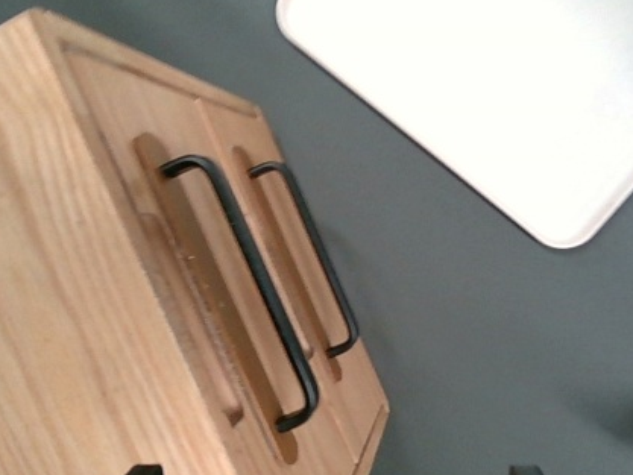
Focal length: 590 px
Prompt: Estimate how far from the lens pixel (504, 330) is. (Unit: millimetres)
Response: 572 mm.

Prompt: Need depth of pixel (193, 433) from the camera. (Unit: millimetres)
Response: 279 mm.

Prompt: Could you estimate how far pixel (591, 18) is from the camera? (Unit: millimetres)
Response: 530 mm.

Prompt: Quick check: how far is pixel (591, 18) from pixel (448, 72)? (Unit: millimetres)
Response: 137 mm.

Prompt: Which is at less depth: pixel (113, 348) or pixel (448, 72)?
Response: Pixel (113, 348).

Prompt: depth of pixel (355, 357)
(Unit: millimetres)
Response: 558 mm.

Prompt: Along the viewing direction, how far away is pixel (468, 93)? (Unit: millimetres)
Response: 562 mm.

